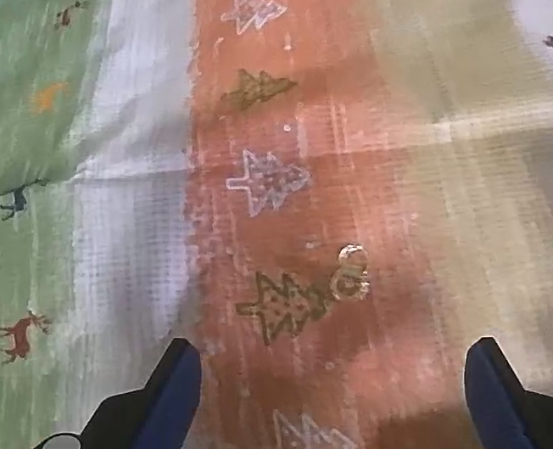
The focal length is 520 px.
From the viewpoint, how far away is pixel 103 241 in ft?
0.85

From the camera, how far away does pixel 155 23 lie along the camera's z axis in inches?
13.02

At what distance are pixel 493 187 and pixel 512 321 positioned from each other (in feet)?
0.23

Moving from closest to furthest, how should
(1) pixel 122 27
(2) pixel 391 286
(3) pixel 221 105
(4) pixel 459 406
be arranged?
(4) pixel 459 406 → (2) pixel 391 286 → (3) pixel 221 105 → (1) pixel 122 27

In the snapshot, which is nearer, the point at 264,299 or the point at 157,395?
the point at 157,395

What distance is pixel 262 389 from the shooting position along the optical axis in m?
0.22

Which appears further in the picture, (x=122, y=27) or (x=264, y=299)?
(x=122, y=27)

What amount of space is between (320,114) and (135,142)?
105 millimetres

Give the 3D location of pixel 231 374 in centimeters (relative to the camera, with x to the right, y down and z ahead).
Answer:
(-2.0, 6.5, 22.2)

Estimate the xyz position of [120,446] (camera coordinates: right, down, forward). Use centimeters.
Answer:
(-2.8, 3.8, 8.2)

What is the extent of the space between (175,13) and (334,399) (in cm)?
26.5

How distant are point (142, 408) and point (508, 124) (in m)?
0.25

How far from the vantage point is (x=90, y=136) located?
0.957 ft

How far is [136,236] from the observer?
258 mm

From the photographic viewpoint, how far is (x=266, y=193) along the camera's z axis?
26.4 cm

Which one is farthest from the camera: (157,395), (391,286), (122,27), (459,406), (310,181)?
(122,27)

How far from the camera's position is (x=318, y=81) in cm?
29.3

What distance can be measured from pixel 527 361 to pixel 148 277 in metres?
0.18

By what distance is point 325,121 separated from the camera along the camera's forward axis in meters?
0.28

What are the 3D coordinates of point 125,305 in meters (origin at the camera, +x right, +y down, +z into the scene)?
(-0.073, 0.039, 0.243)

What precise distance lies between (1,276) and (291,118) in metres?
0.18

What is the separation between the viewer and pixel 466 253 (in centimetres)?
23.9
